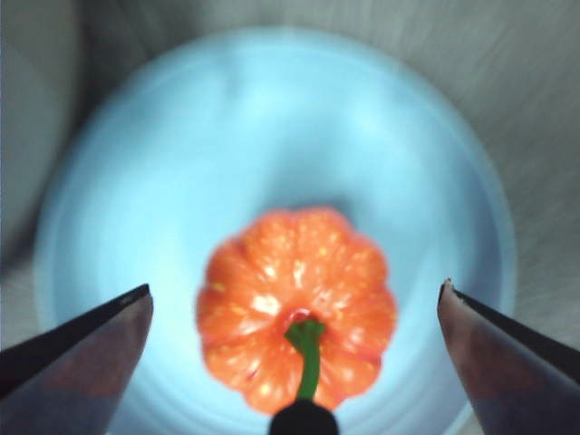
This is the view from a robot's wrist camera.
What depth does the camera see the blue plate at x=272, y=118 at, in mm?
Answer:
200
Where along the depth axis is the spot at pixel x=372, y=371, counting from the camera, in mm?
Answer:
147
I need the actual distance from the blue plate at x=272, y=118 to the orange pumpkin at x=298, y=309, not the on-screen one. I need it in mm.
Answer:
100
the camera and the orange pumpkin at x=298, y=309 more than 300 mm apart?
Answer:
No.
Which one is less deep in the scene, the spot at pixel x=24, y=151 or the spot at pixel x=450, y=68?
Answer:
spot at pixel x=24, y=151
